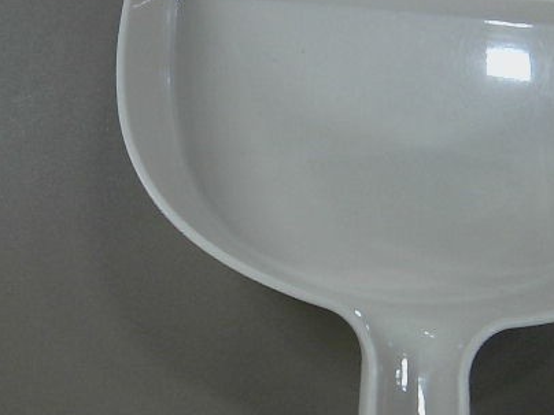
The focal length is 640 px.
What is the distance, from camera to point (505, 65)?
273 mm

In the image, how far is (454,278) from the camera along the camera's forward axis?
0.253 metres

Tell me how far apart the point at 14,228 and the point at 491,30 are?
0.220 m

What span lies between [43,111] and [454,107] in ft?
0.579

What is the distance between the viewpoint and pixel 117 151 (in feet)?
0.893

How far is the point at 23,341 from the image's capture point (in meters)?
0.255

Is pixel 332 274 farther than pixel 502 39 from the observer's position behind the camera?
No

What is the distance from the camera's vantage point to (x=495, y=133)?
267mm

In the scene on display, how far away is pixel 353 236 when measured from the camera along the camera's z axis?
0.848ft

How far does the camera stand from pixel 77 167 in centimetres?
27.1

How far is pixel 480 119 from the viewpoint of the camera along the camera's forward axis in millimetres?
268

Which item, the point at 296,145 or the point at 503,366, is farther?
the point at 296,145

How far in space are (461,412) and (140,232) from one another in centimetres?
14.7

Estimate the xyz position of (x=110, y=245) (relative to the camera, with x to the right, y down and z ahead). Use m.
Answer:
(-0.068, 0.016, 0.263)

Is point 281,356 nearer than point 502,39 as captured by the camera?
Yes

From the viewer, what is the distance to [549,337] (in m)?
0.249

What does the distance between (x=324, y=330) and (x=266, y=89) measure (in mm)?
105

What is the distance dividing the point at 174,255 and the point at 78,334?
0.161ft

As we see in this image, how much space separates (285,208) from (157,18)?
96 mm

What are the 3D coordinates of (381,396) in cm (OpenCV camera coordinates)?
(3.0, 5.4, 18.1)

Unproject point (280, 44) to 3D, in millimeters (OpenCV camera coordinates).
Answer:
(2, -71, 279)
